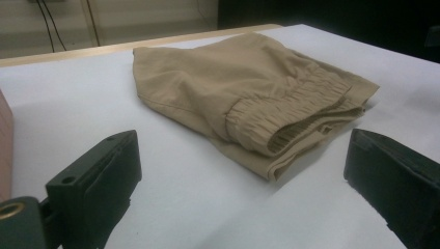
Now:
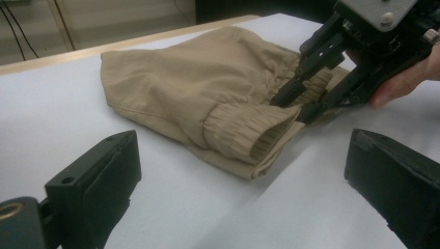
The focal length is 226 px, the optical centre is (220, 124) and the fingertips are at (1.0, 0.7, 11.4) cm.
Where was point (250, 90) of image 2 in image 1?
[272, 89]
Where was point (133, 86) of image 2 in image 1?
[164, 83]
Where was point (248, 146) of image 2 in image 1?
[266, 137]
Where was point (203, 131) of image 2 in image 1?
[226, 123]
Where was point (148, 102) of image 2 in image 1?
[177, 96]
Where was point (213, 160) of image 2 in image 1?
[233, 155]
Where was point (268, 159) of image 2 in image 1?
[285, 158]
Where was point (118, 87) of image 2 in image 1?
[150, 82]
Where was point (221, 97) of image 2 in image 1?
[244, 93]
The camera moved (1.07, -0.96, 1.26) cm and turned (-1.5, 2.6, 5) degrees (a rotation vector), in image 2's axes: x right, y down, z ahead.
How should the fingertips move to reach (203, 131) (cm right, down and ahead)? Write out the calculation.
Match in image 1: (226, 123)
Lens distortion: small, but the parallax is too slight for a reliable depth
Depth by eye ≈ 18.0 cm
Right of the camera = (x - centre x) * depth / focal length = (203 - 220) * 18.0 / 226 = -1.4 cm
Down from the camera = (y - centre y) * depth / focal length = (131 - 124) * 18.0 / 226 = 0.6 cm
Offset = (right, down, depth) - fingertips = (-1.4, 0.6, 18.0) - (1.0, 0.7, 11.4) = (-2.4, -0.1, 6.6) cm
Is that point where the fingertips would close? no
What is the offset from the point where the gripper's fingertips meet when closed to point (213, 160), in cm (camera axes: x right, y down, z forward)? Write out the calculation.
Match in image 1: (233, 155)
Lens distortion: small
Corrected for the turn = (233, 155) rotated by (1.5, -2.6, -5) degrees = (225, 148)
Parallax in x = 225 - 213 = 12 px
Pixels from centre = 225 - 220 = 5 px
Depth = (focal length * move right - pixels from centre * move ahead) / parallax = (226 * 1.07 - 5 * 1.26) / 12 = (241.82 - 6.3) / 12 = 235.52 / 12 = 19.6 cm
Right of the camera = (x - centre x) * depth / focal length = (213 - 220) * 19.6 / 226 = -0.6 cm
Down from the camera = (y - centre y) * depth / focal length = (160 - 124) * 19.6 / 226 = 3.1 cm
Offset = (right, down, depth) - fingertips = (-0.6, 3.1, 19.6) - (1.0, 0.7, 11.4) = (-1.6, 2.4, 8.2) cm
Is that point where the fingertips would close? no
